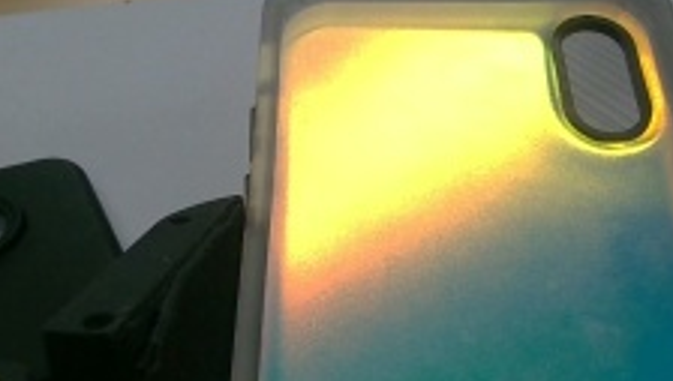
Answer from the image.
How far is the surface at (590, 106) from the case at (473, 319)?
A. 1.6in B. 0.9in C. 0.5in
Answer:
A.
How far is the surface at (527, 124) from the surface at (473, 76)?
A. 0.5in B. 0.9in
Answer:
A.
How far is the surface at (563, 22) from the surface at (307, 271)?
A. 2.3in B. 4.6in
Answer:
A.
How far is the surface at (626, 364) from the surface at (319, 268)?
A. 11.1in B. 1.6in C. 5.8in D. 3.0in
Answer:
B.
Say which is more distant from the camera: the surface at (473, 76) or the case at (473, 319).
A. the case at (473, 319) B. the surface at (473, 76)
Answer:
B.
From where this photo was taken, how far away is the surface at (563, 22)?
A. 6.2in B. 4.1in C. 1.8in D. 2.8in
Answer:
B.
